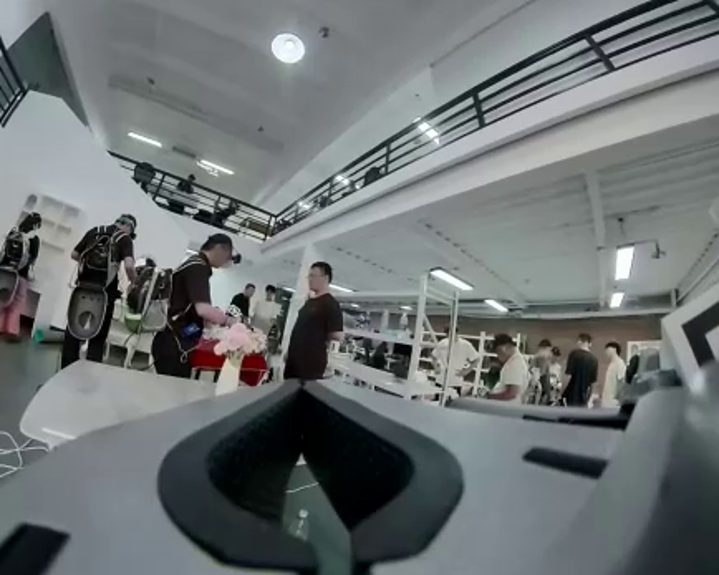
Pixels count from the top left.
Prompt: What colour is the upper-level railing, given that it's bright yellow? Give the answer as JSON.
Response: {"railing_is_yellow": false, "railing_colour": "black"}

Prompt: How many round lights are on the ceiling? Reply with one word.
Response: One

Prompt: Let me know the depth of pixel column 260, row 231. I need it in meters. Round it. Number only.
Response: 6.2

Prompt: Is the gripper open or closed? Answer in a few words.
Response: It looks closed, tips together.

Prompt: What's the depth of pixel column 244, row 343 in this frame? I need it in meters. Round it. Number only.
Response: 0.8

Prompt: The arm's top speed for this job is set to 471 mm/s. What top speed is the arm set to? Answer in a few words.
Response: 471 mm/s

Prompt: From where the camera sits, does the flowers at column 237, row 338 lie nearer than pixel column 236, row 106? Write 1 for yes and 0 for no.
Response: 1

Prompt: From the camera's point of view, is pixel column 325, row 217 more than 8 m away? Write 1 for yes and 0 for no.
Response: 0

